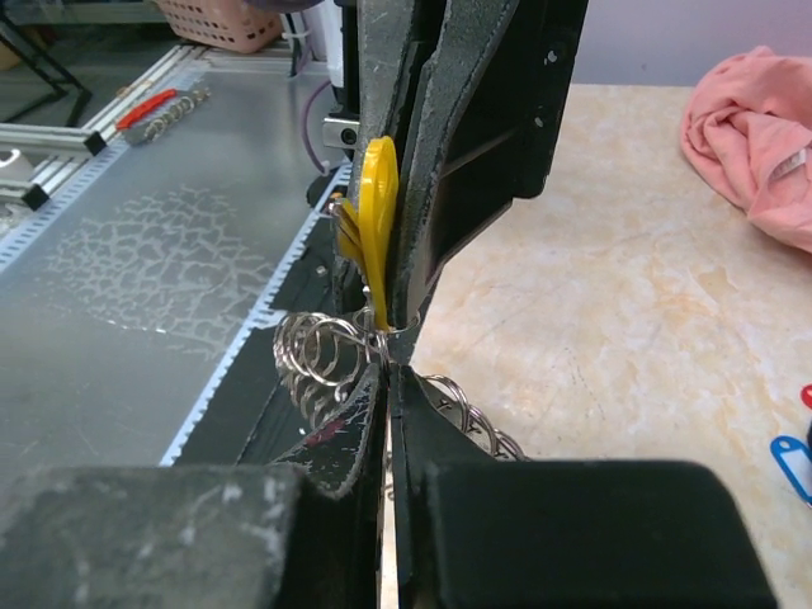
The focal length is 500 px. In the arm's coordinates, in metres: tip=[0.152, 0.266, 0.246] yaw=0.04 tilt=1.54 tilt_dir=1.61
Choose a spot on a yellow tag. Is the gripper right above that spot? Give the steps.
Yellow tag: at (378, 174)
Where the gripper would land: (439, 553)
Offset right in the image: about 0.008 m (measured in the arm's xy plane; from this camera angle, the point appears left of the landing spot)
Offset up in the image: about -0.005 m (measured in the arm's xy plane; from this camera angle, the point appears above the landing spot)
Image right, in the arm's axes = (cos(yaw), sin(yaw)) = (cos(0.04), sin(0.04)) = (0.999, 0.040)
Image up, in the arm's axes = (-sin(yaw), cos(yaw)) = (-0.040, 0.999)
Move = offset right * image right + offset up * image up = 0.008 * (0.999, 0.040) + (-0.005) * (-0.040, 0.999) = (0.008, -0.005) m
New position = tip + move = (0.152, 0.266) + (0.008, -0.005) = (0.160, 0.261) m
Distance to move = sqrt(0.008^2 + (-0.005)^2) = 0.009 m
Lined up (within 0.02 m)? 0.009 < 0.02, so yes
